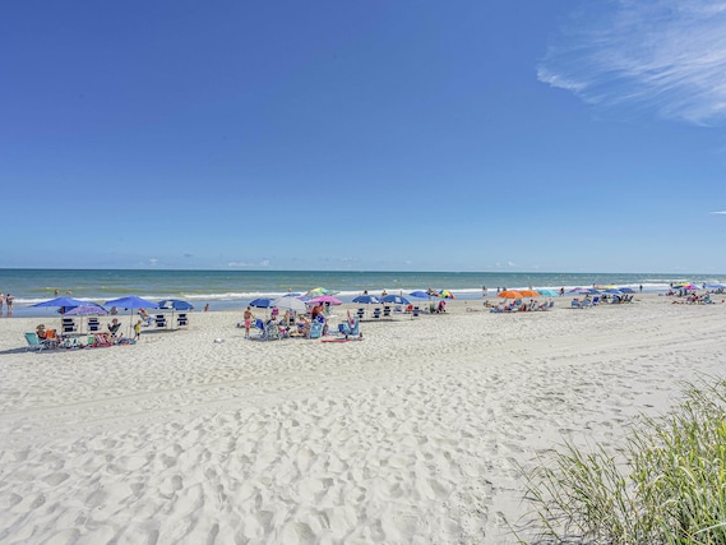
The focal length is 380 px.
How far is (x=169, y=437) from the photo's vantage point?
5.28 meters

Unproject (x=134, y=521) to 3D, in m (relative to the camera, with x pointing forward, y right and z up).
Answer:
(3.51, -2.09, -2.28)

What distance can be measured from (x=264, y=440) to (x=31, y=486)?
8.08 feet

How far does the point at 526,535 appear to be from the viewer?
126 inches

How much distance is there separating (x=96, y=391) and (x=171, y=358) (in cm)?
311

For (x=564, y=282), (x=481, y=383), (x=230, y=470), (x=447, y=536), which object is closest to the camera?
(x=447, y=536)

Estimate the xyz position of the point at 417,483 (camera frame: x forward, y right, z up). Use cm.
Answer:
(406, 58, -223)

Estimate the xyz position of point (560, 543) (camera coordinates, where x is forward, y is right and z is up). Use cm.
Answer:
(302, 156, -214)

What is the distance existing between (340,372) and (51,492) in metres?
5.66

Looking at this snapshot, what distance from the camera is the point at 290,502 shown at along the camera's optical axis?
12.3 ft

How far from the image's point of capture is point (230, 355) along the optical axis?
36.0 ft

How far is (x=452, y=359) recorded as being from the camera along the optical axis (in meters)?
10.1

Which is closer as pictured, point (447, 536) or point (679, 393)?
point (447, 536)

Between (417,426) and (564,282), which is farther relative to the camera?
(564,282)

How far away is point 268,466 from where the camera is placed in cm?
444

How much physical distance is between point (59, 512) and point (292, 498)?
221 centimetres

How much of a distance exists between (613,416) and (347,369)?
17.7 feet

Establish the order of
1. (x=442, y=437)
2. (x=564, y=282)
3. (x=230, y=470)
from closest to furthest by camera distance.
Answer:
(x=230, y=470)
(x=442, y=437)
(x=564, y=282)

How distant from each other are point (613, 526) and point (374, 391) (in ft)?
15.9

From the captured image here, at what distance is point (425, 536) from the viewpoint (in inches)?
129

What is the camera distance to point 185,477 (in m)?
4.20

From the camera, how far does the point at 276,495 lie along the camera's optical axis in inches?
152

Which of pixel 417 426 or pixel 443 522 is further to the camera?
pixel 417 426
